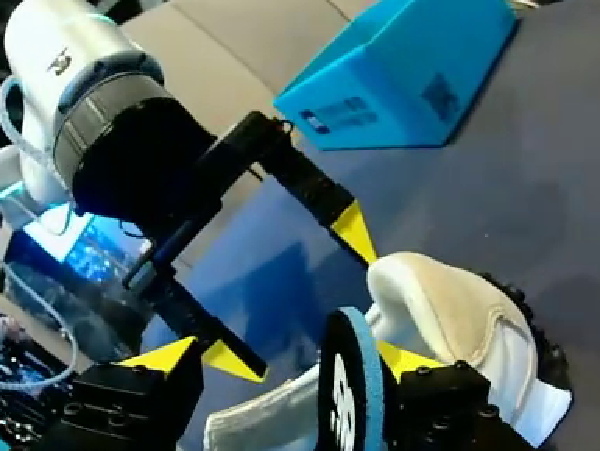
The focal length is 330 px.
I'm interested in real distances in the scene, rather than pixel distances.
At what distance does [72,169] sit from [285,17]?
93.07 inches

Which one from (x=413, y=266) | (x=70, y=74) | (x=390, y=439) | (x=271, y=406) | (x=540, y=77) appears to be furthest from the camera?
(x=540, y=77)

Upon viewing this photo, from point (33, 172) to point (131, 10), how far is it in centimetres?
555.3

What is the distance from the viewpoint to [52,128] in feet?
0.535

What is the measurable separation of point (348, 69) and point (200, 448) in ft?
1.509

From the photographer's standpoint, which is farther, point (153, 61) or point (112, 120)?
point (153, 61)

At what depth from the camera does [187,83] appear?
5.678ft

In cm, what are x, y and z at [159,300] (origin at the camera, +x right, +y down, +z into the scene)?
(-8.1, 4.4, 17.6)

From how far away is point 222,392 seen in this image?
349mm

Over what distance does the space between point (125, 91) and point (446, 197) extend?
273 mm

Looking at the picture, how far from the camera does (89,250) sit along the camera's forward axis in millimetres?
1811

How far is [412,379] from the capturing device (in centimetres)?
7.4

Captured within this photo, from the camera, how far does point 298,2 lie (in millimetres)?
1964

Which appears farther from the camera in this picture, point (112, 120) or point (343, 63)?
point (343, 63)

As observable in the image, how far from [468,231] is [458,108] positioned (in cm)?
17.5

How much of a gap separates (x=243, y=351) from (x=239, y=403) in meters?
0.183

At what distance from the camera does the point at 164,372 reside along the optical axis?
8.1 cm

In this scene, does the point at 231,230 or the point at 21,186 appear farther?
the point at 231,230

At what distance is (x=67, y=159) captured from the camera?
11.0cm

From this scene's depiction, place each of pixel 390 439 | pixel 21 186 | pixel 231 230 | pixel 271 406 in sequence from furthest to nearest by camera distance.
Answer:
1. pixel 231 230
2. pixel 21 186
3. pixel 271 406
4. pixel 390 439

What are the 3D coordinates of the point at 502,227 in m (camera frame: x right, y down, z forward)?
(0.153, 0.002, 0.214)

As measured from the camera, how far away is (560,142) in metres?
0.204

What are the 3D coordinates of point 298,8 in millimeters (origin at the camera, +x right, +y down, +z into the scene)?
(8, -1544, 1979)
